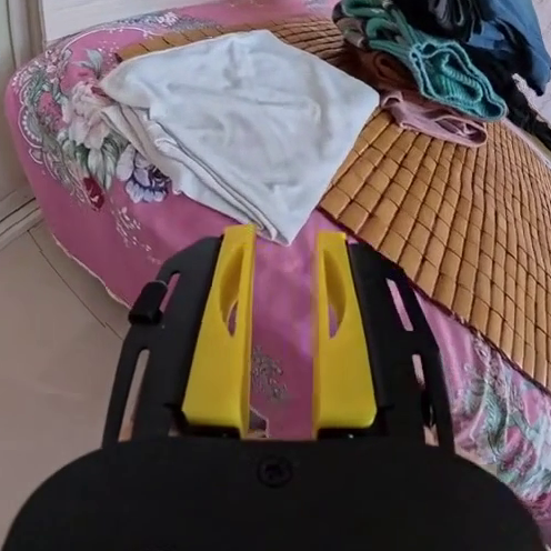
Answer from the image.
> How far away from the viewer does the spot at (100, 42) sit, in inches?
13.8
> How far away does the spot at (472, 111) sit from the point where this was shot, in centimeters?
44.6
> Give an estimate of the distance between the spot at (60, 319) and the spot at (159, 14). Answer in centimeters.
70.6
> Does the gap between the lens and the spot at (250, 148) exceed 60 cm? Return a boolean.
False
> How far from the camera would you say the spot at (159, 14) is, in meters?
0.429
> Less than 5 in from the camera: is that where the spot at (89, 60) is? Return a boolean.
False
